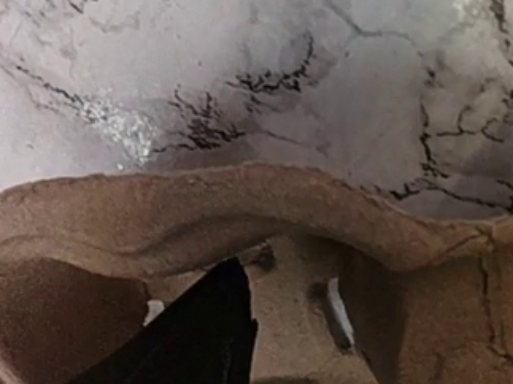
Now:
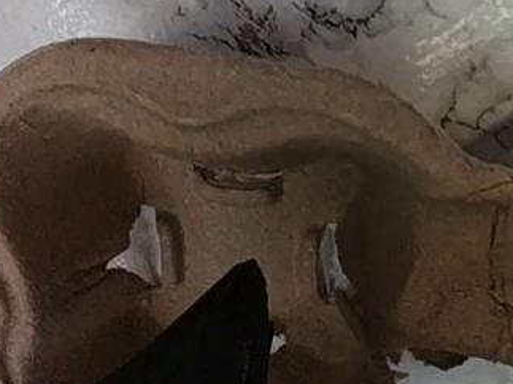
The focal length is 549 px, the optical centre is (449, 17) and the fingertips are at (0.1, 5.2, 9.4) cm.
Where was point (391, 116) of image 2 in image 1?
[323, 201]
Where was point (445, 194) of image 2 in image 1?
[406, 265]
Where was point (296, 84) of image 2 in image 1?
[215, 191]
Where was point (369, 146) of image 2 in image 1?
[314, 232]
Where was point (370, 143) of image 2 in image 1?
[313, 231]
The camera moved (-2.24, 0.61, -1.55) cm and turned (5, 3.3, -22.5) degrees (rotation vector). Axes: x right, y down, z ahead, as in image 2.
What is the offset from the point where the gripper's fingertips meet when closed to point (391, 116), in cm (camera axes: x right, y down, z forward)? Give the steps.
Match in image 1: (323, 201)
Lens distortion: large, but it mostly cancels out here
Corrected for the turn = (323, 201) rotated by (-5, -3.3, 22.5) degrees = (212, 186)
Disparity in x = 212 − 391 = -179 px
Pixels from centre = 212 − 449 = -237 px
Depth = (focal length × move right − pixels from centre × move ahead) / disparity = (549 × (-2.24) − (-237) × (-1.55)) / (-179) = (-1229.76 − 367.35) / (-179) = -1597.11 / (-179) = 8.9 cm
Right of the camera = (x − centre x) × depth / focal length = (391 − 449) × 8.9 / 549 = -0.9 cm
Down from the camera = (y − centre y) × depth / focal length = (116 − 17) × 8.9 / 549 = 1.6 cm
Offset = (right, down, depth) − fingertips = (-0.9, 1.6, 8.9) − (0.1, 5.2, 9.4) = (-1.0, -3.6, -0.5) cm
Would the fingertips close on that exact spot? no
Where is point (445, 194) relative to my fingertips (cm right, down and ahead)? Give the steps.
Match in image 1: (406, 265)
Lens distortion: large, but it mostly cancels out here
Corrected for the turn = (406, 265) rotated by (-5, -3.3, 22.5) degrees = (266, 283)
Disparity in x = 266 − 445 = -179 px
Pixels from centre = 266 − 449 = -183 px
Depth = (focal length × move right − pixels from centre × move ahead) / disparity = (549 × (-2.24) − (-183) × (-1.55)) / (-179) = (-1229.76 − 283.65) / (-179) = -1513.41 / (-179) = 8.5 cm
Right of the camera = (x − centre x) × depth / focal length = (445 − 449) × 8.5 / 549 = -0.1 cm
Down from the camera = (y − centre y) × depth / focal length = (194 − 17) × 8.5 / 549 = 2.7 cm
Offset = (right, down, depth) − fingertips = (-0.1, 2.7, 8.5) − (0.1, 5.2, 9.4) = (-0.2, -2.5, -0.9) cm
Would the fingertips close on that exact spot? no
